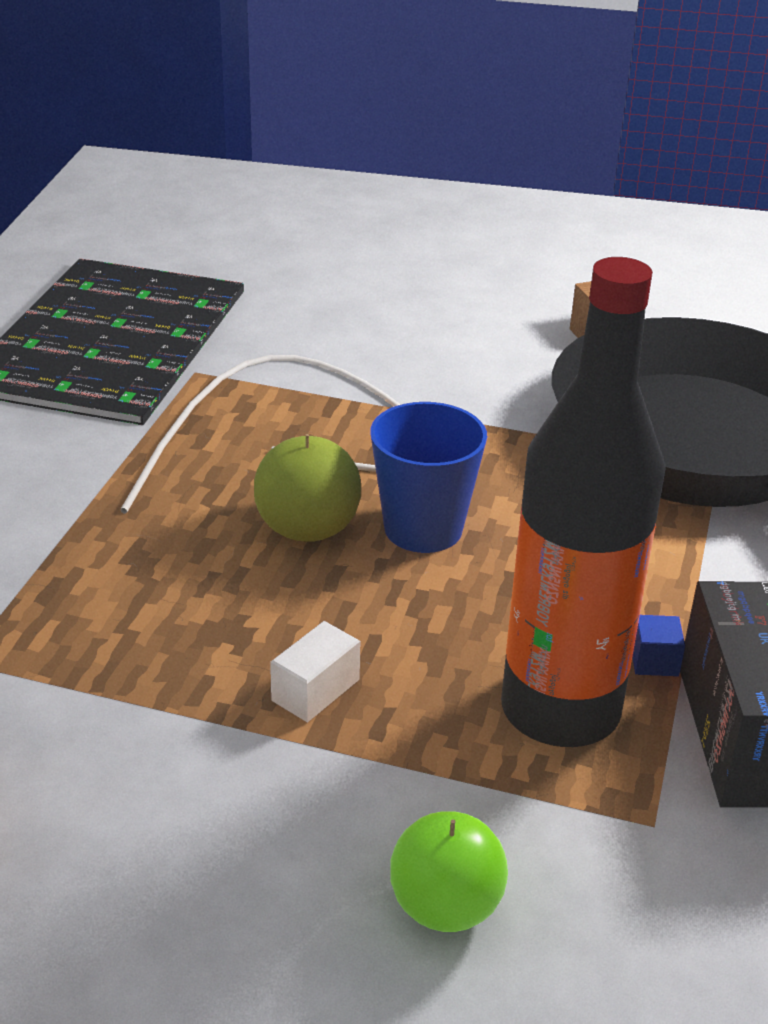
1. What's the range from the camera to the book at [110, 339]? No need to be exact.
122 cm.
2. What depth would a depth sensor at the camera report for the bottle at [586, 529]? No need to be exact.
75 cm.
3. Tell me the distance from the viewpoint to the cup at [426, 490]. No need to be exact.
96 cm.
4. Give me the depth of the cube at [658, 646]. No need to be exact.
89 cm.
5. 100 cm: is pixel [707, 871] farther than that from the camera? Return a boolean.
False
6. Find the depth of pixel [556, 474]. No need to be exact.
75 cm.
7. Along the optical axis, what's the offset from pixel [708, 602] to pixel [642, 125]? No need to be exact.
127 cm.
